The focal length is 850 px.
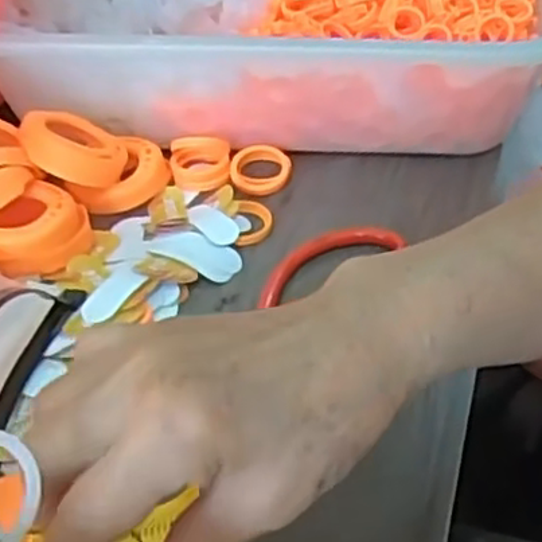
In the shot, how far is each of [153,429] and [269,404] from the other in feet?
0.104

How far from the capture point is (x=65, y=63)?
474 mm

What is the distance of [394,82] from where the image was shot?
476 mm

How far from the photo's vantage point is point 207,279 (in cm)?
43.8

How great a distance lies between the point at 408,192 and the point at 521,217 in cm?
19.6

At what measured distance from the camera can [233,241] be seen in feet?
1.489

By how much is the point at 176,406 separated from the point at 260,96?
29.4 centimetres

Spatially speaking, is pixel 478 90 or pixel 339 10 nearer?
pixel 478 90

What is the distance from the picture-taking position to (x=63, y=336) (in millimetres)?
399

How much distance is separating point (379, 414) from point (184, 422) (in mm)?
59

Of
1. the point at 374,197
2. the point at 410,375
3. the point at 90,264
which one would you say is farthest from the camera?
the point at 374,197

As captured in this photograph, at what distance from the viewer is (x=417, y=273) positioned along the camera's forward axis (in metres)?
0.275

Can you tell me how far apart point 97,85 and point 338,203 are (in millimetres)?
152

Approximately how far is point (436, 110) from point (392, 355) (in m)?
0.268

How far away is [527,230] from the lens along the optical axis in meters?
0.290

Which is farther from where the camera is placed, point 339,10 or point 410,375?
point 339,10

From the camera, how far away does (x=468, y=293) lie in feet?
0.885

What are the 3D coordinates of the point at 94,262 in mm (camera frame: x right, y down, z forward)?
(-89, -4, 444)

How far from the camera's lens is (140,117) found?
0.511m

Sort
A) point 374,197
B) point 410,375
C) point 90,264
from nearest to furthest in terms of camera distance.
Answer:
1. point 410,375
2. point 90,264
3. point 374,197

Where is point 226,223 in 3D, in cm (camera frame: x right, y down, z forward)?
(-2.3, -2.6, 46.2)

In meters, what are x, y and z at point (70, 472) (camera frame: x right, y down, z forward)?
(-0.057, 0.058, 0.250)
